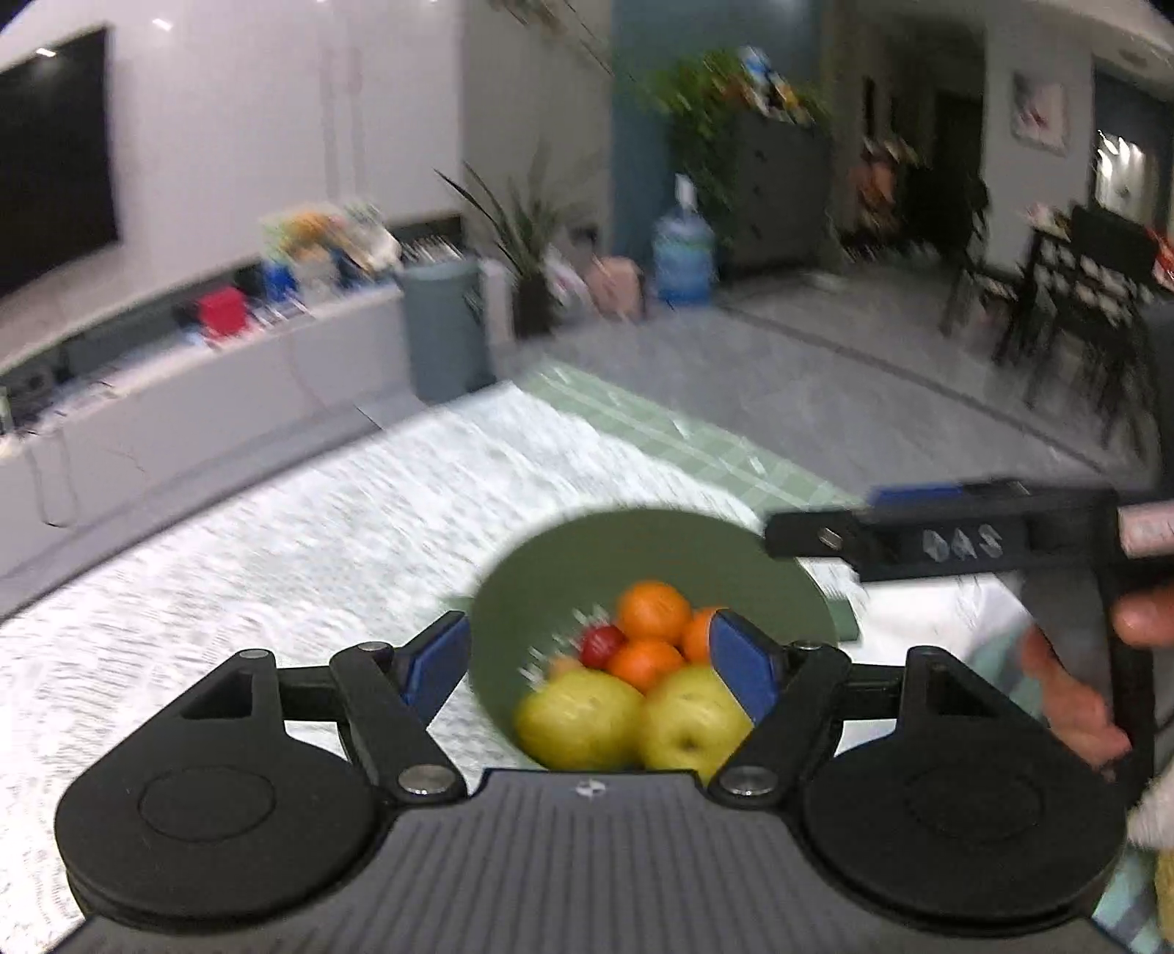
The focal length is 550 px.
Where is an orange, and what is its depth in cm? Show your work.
Position in the image: (650, 610)
Opposite edges: (617, 606), (690, 618)
Apparent size = √((690 - 617)² + (618 - 606)²) = 74 px
Actual size ≈ 4.5 cm
Depth = focal length × actual size / apparent size = 550 × 4.5 / 74 = 33.4 cm
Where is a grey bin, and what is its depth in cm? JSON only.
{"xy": [442, 293], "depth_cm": 138.1}
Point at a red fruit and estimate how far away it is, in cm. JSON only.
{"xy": [605, 641], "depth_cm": 32.2}
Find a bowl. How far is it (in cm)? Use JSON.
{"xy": [569, 574], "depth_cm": 34.7}
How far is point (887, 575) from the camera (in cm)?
14.6
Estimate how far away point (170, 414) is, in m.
1.14
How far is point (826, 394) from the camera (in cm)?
163.2
